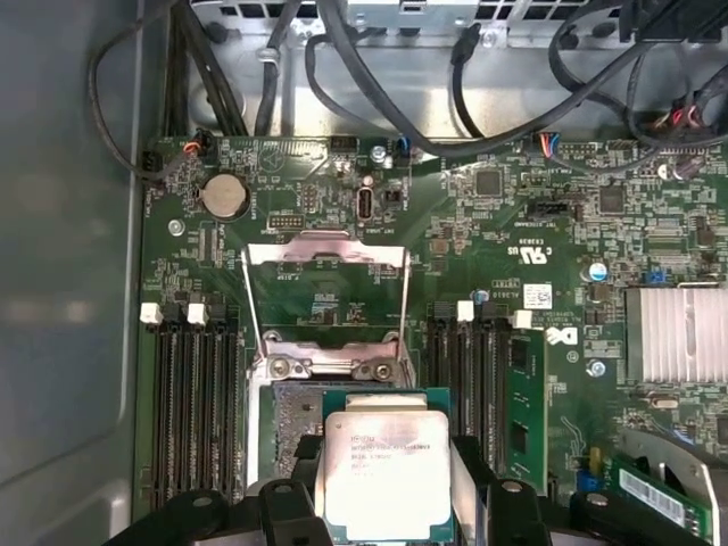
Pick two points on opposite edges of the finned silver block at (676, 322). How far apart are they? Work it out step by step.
True size ≈ 4.1 cm
Opposite edges: (676, 288), (676, 381)
Apparent size = 381 − 288 = 93 px
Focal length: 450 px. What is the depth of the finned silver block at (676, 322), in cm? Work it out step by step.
Depth = focal length × true size / apparent size = 450 × 4.1 / 93 = 19.8 cm
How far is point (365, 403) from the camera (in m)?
0.159
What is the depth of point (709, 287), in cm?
20.5
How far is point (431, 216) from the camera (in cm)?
21.1
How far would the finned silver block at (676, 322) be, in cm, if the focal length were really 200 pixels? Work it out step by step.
Depth = focal length × true size / apparent size = 200 × 4.1 / 93 = 8.8 cm
